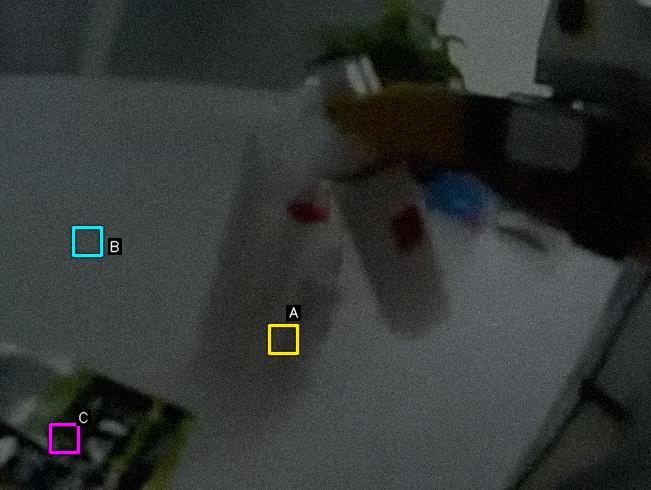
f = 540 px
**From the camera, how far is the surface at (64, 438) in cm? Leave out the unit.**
28.0

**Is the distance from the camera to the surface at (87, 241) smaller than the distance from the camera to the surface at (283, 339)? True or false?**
false

